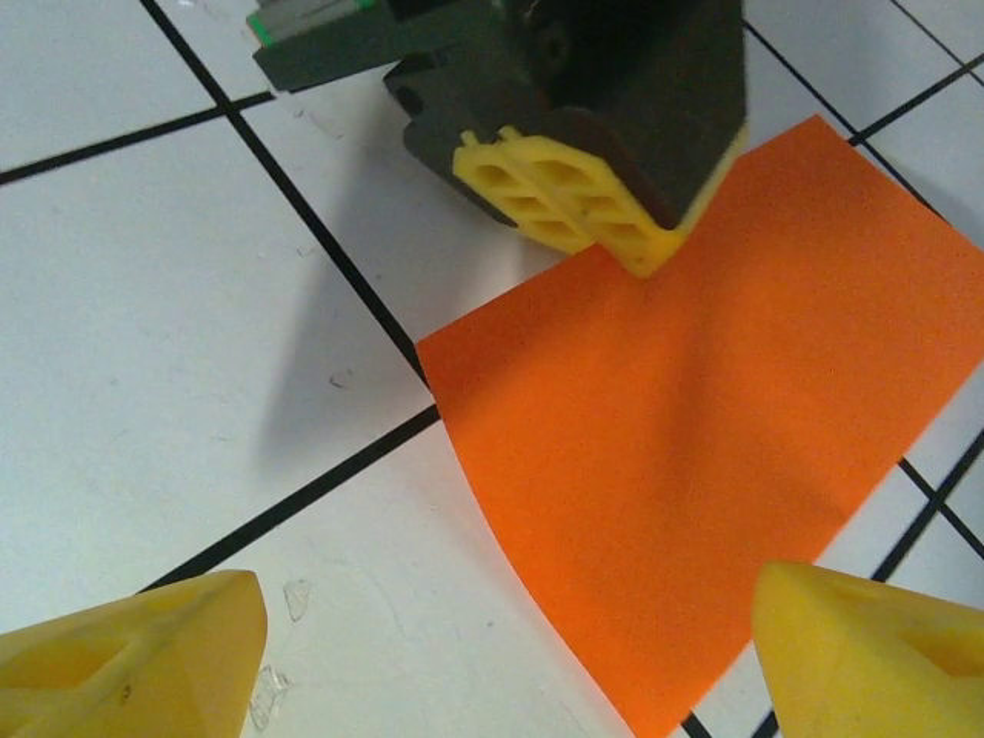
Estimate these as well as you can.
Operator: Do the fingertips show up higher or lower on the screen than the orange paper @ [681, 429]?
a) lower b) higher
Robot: a
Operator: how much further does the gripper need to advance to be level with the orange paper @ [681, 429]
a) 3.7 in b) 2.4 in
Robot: b
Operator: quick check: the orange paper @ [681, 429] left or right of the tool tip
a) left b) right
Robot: b
